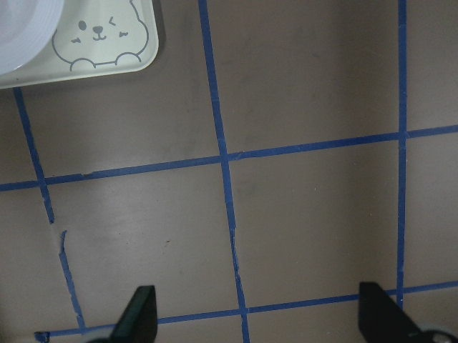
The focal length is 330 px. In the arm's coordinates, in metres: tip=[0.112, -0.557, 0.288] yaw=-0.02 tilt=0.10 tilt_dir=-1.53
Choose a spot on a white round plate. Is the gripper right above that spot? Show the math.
White round plate: at (29, 21)
Going straight down, the gripper lands at: (238, 173)
Gap right in the image ≈ -0.239 m
Gap up in the image ≈ 0.189 m
Image right, in the arm's axes = (cos(yaw), sin(yaw)) = (cos(-0.02), sin(-0.02)) = (1.000, -0.020)
Image up, in the arm's axes = (-sin(yaw), cos(yaw)) = (0.020, 1.000)
Move = gap right × image right + gap up × image up = -0.239 × (1.000, -0.020) + 0.189 × (0.020, 1.000) = (-0.235, 0.194) m
Goal = tip + move = (0.112, -0.557) + (-0.235, 0.194) = (-0.123, -0.363) m
Length of the move = √((-0.235)² + 0.194²) = 0.305 m
Lined up (within 0.02 m)? 0.305 ≥ 0.02, so no
